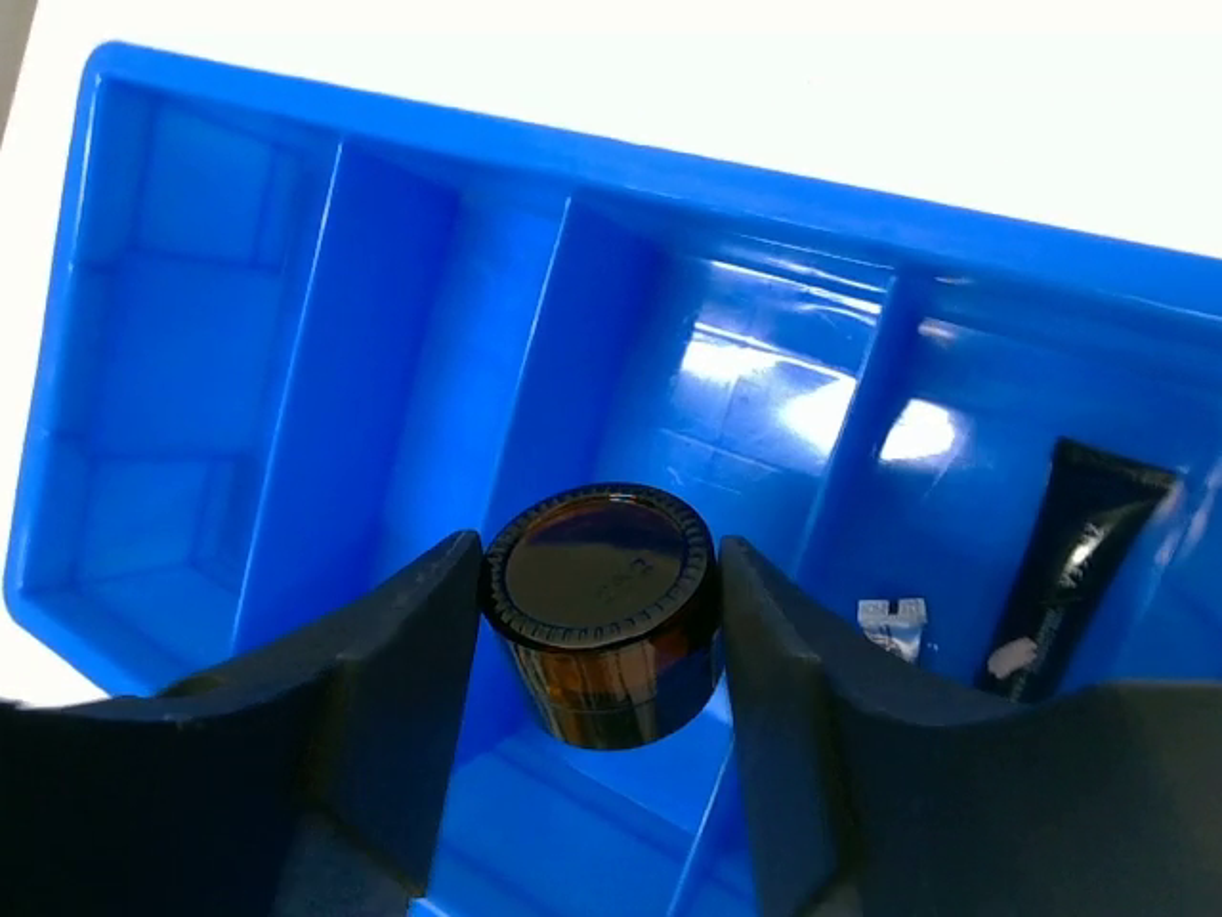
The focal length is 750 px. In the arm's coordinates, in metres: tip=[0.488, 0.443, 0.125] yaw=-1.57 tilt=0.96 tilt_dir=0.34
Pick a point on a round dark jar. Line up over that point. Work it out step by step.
Round dark jar: at (600, 564)
Spot straight below the gripper: (598, 549)
Error right in the picture ≈ 0.004 m
Error up in the picture ≈ -0.001 m
Picture right, in the arm's axes = (cos(yaw), sin(yaw)) = (cos(-1.57), sin(-1.57)) = (0.001, -1.000)
Picture up, in the arm's axes = (-sin(yaw), cos(yaw)) = (1.000, 0.001)
Move = error right × picture right + error up × picture up = 0.004 × (0.001, -1.000) + (-0.001) × (1.000, 0.001) = (-0.001, -0.004) m
New position = tip + move = (0.488, 0.443) + (-0.001, -0.004) = (0.487, 0.439) m
Distance to move = √((-0.001)² + (-0.004)²) = 0.004 m
Lined up to begin with (within 0.02 m)? 0.004 < 0.02, so yes
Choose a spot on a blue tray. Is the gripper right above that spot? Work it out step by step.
Blue tray: at (210, 344)
Spot straight below the gripper: (598, 549)
Error right in the picture ≈ -0.204 m
Error up in the picture ≈ 0.063 m
Picture right, in the arm's axes = (cos(yaw), sin(yaw)) = (cos(-1.57), sin(-1.57)) = (0.001, -1.000)
Picture up, in the arm's axes = (-sin(yaw), cos(yaw)) = (1.000, 0.001)
Move = error right × picture right + error up × picture up = -0.204 × (0.001, -1.000) + 0.063 × (1.000, 0.001) = (0.063, 0.204) m
New position = tip + move = (0.488, 0.443) + (0.063, 0.204) = (0.551, 0.647) m
Distance to move = √(0.063² + 0.204²) = 0.214 m
Lined up (within 0.02 m)? 0.214 ≥ 0.02, so no
